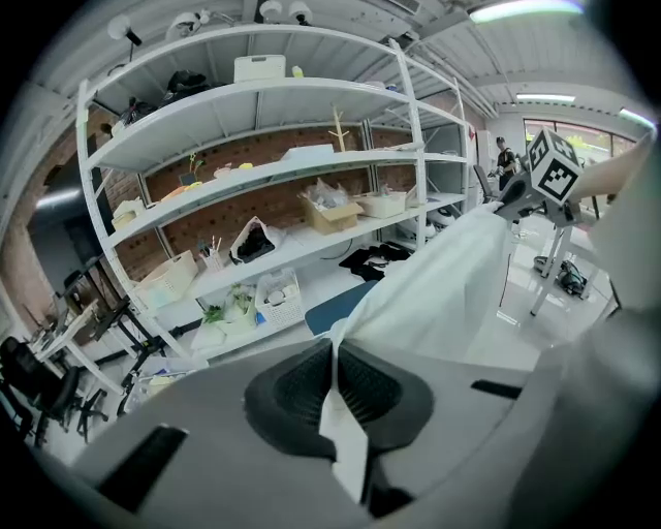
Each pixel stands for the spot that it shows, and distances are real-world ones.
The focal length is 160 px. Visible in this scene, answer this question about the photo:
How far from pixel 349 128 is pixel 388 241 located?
126.5 cm

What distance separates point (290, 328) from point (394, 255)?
1.018 m

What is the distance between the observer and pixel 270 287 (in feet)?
3.368

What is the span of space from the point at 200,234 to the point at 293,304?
3.197ft

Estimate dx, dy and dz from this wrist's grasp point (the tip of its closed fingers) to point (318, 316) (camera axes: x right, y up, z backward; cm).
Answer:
(-5.8, -15.8, -49.7)

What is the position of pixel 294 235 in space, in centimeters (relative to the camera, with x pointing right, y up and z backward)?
(-24.1, 19.5, -101.7)

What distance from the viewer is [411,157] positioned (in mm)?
874

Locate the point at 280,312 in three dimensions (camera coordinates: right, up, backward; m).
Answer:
(-0.292, -0.280, -0.854)

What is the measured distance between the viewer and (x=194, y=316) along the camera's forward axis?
1.162 m

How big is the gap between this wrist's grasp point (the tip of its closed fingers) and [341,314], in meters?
0.508

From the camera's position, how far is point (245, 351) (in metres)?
0.887

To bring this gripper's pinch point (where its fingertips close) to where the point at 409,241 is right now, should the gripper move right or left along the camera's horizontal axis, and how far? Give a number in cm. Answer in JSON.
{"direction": "right", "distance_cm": 81.4}

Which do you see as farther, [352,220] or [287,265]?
[287,265]

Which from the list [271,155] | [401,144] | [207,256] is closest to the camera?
[207,256]

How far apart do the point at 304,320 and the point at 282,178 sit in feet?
3.664

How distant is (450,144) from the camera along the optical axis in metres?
1.289

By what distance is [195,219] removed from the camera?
0.980 metres

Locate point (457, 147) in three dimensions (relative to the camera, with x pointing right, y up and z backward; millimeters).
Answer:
(1459, 1357, -1251)

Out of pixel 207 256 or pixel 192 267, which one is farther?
pixel 192 267

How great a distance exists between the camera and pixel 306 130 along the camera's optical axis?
1.085 metres

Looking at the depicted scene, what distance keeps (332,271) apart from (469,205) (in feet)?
6.065

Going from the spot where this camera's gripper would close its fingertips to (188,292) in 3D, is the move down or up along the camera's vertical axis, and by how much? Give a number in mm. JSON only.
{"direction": "down", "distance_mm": 88}

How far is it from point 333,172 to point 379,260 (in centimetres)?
92.7

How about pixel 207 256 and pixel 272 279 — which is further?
pixel 272 279

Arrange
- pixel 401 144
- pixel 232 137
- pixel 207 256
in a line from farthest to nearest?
pixel 401 144
pixel 232 137
pixel 207 256

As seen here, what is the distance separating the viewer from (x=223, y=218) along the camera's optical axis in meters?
1.083

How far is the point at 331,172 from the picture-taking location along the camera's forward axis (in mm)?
1321
